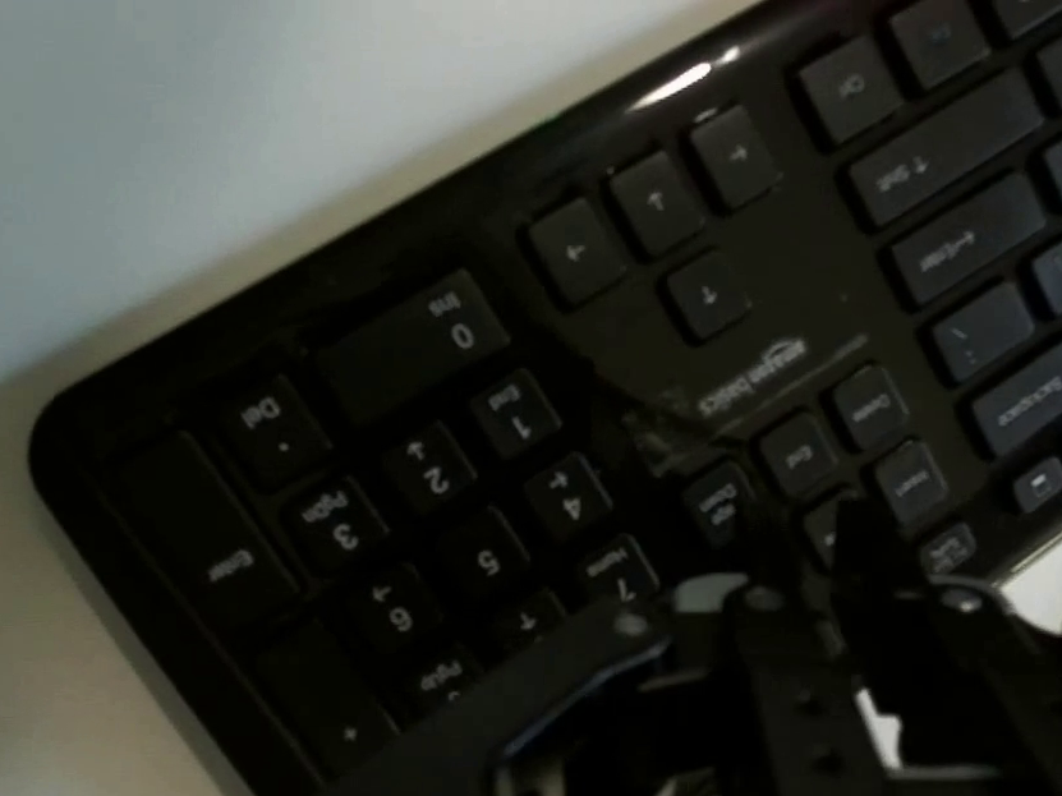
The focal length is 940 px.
1. Could you tell me whether the dark key at <794, 455> would fit into a gap 3 centimetres wide?
yes
2. Depth estimate for the dark key at <794, 455>, please. Answer in centimeters. No need to be exact.
19
